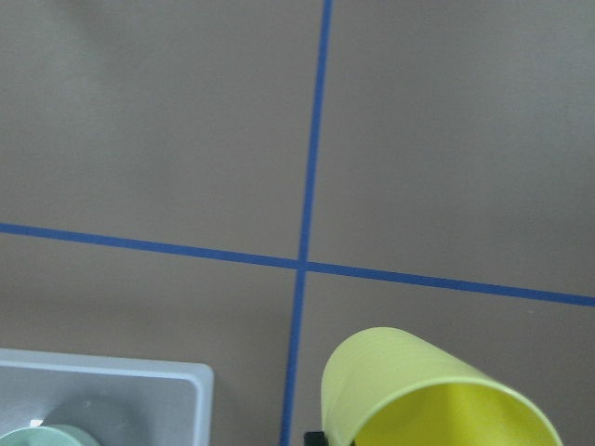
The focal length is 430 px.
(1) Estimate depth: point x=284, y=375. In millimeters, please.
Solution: The depth is 435mm.
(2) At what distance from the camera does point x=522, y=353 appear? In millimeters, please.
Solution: It's about 442mm away.
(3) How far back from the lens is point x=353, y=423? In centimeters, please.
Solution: Maybe 14.6cm.
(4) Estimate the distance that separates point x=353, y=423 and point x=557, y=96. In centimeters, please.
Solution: Straight line: 48.4cm.
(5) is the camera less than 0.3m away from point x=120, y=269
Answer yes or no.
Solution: No.
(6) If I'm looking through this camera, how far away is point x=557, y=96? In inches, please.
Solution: Looks like 19.1in.
